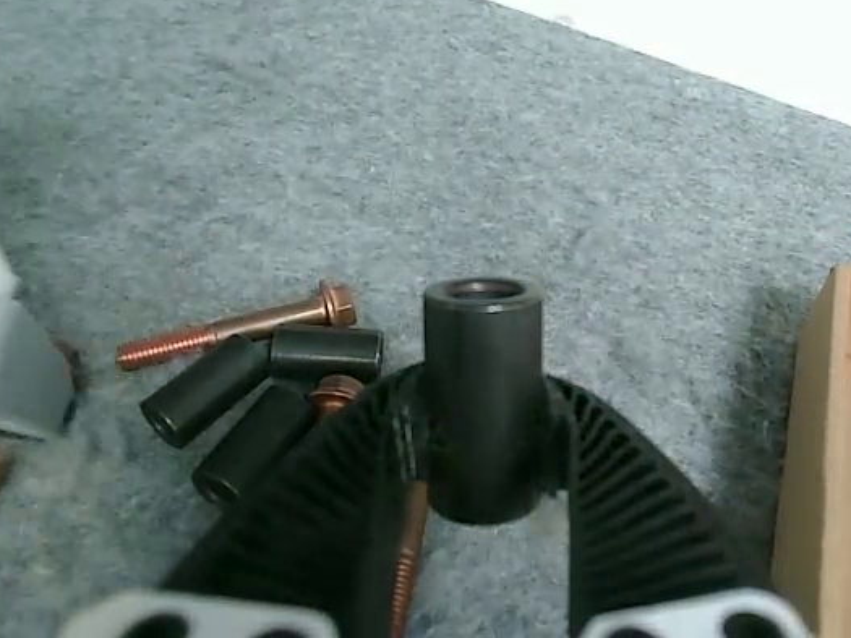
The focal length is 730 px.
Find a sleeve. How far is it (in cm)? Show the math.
Pixel: (480, 340)
Edge pixels: (483, 277), (494, 523)
Apparent span = √((494 − 483)² + (523 − 277)²) = 246 px
Real span ≈ 4.0 cm
Distance from the camera = focal length × real span / apparent span = 730 × 4.0 / 246 = 11.9 cm
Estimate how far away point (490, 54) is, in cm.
41.5
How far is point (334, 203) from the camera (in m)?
0.299
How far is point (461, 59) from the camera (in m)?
0.405
